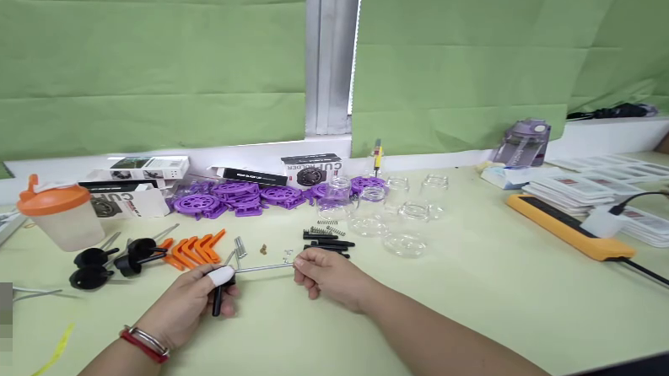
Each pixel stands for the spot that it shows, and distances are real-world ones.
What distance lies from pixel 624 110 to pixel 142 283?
157.3cm

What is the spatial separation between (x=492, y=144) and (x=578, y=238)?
0.478 metres

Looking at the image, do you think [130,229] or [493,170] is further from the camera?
[493,170]

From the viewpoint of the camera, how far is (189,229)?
50.4 centimetres

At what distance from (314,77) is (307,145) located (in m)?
0.233

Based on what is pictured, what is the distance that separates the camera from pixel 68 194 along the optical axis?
37.7cm

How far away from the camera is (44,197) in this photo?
1.187ft

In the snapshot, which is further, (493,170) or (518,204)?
(493,170)

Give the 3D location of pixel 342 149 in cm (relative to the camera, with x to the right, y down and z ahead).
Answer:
(1.7, -13.7, 72.9)

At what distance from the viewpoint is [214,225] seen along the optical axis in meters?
0.526

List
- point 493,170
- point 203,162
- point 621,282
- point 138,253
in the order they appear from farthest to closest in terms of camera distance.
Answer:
1. point 493,170
2. point 203,162
3. point 621,282
4. point 138,253

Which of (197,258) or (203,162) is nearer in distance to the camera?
(197,258)

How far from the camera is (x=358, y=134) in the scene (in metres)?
0.733

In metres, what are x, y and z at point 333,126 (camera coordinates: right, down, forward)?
(-0.005, -0.234, 0.766)

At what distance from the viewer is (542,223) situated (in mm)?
585

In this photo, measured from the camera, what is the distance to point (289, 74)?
51.4 centimetres

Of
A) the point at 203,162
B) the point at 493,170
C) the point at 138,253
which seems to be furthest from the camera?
the point at 493,170

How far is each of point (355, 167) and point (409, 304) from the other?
20.55 inches

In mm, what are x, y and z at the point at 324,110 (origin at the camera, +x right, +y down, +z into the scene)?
(-30, -282, 728)

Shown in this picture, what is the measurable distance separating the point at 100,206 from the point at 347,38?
0.745 meters

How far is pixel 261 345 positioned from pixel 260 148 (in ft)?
1.612

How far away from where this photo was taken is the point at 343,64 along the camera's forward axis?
66.7 centimetres

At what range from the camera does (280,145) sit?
0.624 metres
